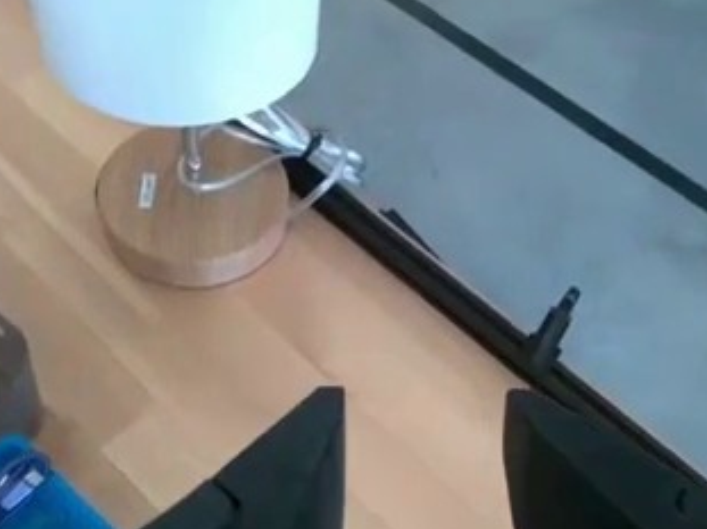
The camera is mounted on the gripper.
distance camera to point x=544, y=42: 212.7 cm
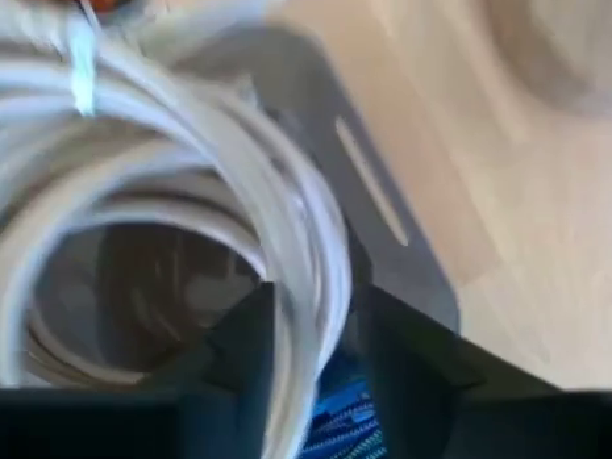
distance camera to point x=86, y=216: 11.4 cm
